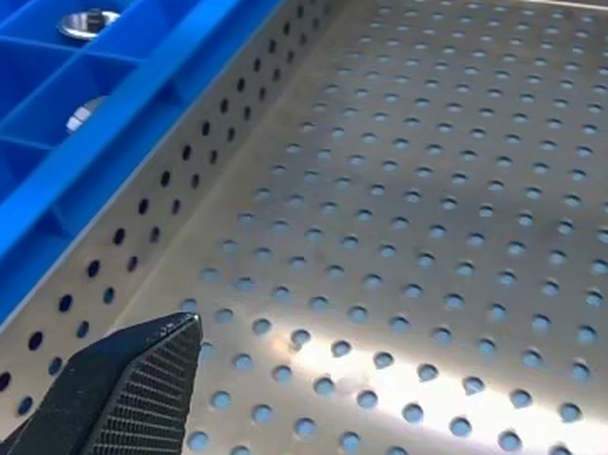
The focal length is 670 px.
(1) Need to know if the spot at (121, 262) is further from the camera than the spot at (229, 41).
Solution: No
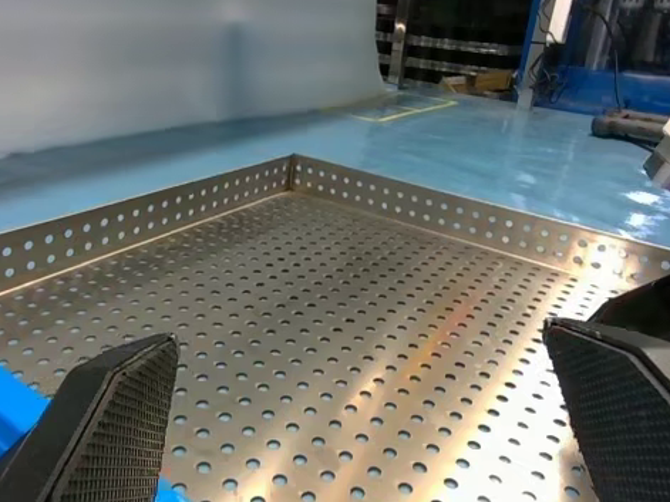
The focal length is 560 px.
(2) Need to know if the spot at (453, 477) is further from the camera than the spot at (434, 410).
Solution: No
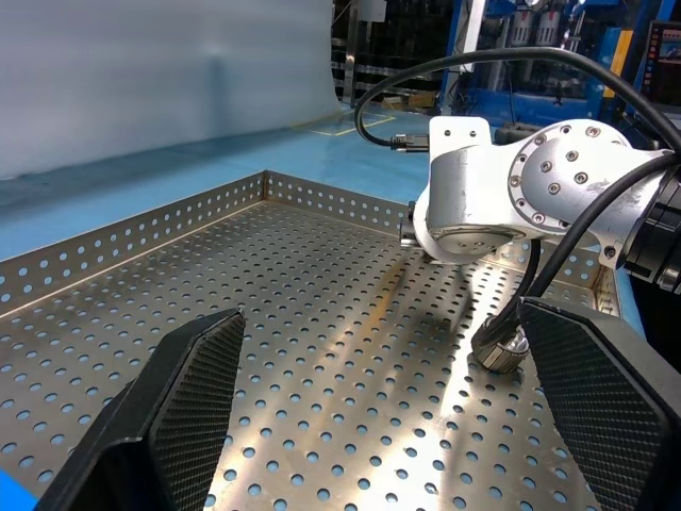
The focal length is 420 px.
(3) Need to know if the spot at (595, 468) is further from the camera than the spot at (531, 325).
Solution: No
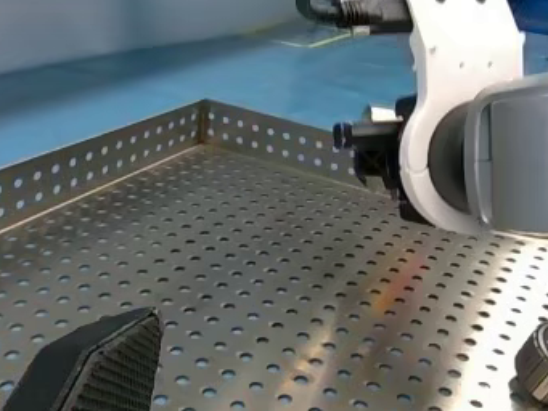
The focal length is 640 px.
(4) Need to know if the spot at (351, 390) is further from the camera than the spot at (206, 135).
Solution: No
